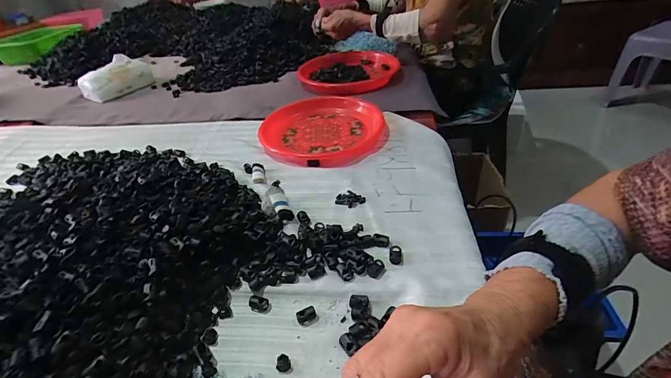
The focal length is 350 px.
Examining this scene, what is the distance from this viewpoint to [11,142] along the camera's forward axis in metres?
0.718

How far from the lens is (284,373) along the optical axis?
0.314 meters

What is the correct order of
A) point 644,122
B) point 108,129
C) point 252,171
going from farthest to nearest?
point 644,122 → point 108,129 → point 252,171

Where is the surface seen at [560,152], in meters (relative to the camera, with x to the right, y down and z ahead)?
(0.758, -0.123, 1.167)

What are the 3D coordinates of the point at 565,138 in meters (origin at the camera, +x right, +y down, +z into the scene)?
(0.733, -0.160, 1.106)

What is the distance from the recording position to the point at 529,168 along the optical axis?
3.990 feet

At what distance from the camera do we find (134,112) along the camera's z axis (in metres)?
0.816

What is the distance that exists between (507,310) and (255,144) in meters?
0.501

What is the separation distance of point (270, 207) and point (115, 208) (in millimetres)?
183

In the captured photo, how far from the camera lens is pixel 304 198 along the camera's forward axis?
19.67 inches

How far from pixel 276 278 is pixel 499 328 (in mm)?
243

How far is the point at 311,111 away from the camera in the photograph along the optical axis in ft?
2.168

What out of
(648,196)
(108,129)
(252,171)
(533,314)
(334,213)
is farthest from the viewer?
(108,129)

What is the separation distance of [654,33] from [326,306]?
119.6 cm

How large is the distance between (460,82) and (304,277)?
1.789 feet

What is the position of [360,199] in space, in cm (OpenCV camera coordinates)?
(3.4, 1.5, 47.7)

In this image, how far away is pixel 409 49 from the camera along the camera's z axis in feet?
2.368

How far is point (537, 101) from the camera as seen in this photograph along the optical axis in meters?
1.051

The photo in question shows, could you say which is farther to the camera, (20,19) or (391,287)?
(20,19)

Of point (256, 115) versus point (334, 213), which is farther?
point (256, 115)

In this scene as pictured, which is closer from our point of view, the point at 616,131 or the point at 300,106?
the point at 300,106

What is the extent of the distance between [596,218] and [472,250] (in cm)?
13.8

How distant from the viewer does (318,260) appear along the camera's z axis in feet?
1.304
